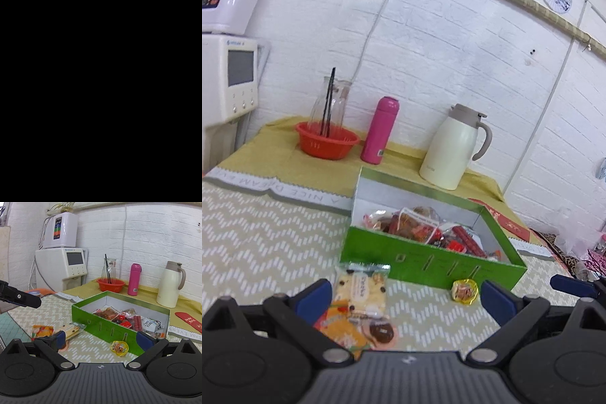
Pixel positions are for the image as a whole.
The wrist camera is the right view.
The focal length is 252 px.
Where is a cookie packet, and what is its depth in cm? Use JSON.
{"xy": [363, 290], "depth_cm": 27.6}
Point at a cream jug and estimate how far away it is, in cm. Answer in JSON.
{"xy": [453, 148], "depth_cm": 70.5}
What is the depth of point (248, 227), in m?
0.297
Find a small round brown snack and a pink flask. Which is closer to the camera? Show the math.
Small round brown snack: pixel (383, 333), depth ≈ 24.6 cm
Pink flask: pixel (380, 131), depth ≈ 66.7 cm
Comparison: 24.6 < 66.7
Closer to the camera: small round brown snack
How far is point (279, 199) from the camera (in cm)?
38.4
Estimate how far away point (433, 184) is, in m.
0.754
